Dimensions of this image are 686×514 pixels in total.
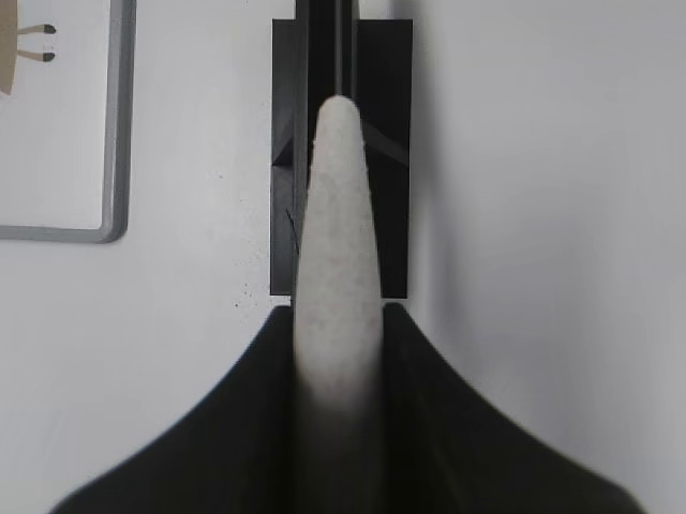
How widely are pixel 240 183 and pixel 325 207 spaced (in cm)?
20.8

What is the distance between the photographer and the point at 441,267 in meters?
0.301

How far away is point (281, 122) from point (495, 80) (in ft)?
0.402

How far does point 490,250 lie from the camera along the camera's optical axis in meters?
0.299

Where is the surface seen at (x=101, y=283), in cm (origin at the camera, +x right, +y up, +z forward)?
(-14.3, -2.7, 31.1)

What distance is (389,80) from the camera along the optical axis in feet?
0.964

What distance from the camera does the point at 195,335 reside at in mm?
310

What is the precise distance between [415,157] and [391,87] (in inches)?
1.63

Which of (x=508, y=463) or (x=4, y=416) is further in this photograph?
(x=4, y=416)

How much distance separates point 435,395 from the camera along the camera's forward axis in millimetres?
81

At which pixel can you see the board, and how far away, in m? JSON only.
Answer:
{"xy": [106, 213], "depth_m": 0.303}

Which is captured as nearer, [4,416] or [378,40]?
[378,40]

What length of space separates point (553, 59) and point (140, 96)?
0.235 meters

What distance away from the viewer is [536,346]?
0.301m

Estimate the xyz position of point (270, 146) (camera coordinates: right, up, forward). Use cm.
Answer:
(-4.3, 5.3, 30.4)

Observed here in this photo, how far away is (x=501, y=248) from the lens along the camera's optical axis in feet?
0.981

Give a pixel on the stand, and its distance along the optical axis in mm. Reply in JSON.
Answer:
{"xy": [392, 106], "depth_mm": 294}

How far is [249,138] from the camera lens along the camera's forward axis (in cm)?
30.5

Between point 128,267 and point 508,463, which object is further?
point 128,267
